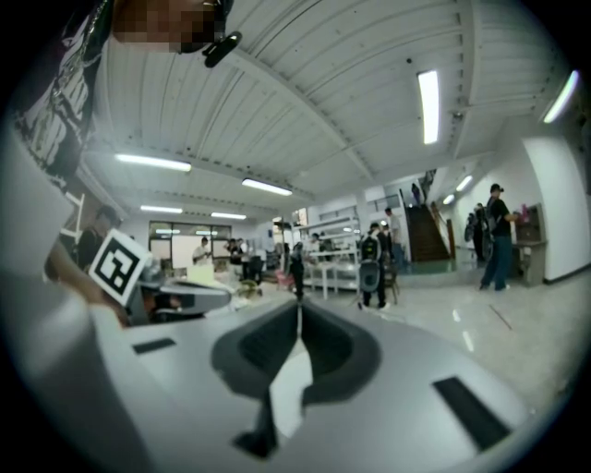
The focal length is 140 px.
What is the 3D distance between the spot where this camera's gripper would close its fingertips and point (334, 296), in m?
3.215

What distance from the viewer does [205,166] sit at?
2.069 metres

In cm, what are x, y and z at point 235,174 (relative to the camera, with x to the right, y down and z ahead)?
(-131.3, -116.3, 250.4)

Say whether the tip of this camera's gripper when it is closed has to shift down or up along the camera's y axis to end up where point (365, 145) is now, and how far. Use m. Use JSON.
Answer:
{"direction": "up", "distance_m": 1.612}

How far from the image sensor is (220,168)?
7.478 ft

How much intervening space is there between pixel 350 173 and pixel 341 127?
5.021 feet

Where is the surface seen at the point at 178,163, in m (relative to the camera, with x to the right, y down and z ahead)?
(-1.793, -1.004, 1.524)

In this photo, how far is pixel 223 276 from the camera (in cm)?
489.9

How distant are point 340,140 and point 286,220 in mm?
3688

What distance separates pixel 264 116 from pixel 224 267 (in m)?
5.512

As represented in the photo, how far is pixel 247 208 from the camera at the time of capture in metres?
4.637

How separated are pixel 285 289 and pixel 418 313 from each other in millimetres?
3242

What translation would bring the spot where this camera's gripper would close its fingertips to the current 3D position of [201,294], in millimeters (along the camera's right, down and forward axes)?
(-138, 38, 61)

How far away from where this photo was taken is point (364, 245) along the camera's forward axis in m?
2.063

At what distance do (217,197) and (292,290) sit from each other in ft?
11.436

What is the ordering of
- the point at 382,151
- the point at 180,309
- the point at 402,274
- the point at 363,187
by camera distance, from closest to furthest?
the point at 180,309 → the point at 382,151 → the point at 402,274 → the point at 363,187

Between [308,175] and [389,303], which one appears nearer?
[389,303]

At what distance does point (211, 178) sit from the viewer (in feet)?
8.889

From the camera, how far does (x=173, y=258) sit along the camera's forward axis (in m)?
3.955

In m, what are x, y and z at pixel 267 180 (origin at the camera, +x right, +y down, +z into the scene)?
(-0.785, -1.219, 3.108)

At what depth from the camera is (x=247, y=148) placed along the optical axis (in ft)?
6.629

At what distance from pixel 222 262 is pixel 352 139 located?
5.925m

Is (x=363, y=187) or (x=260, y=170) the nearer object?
(x=260, y=170)

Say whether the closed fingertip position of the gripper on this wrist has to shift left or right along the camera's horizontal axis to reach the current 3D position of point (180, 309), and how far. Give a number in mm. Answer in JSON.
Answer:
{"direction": "left", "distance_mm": 159}

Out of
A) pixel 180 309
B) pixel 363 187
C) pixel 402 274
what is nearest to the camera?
pixel 180 309

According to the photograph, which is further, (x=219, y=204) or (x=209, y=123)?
(x=219, y=204)

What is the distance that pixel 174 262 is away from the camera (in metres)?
3.947
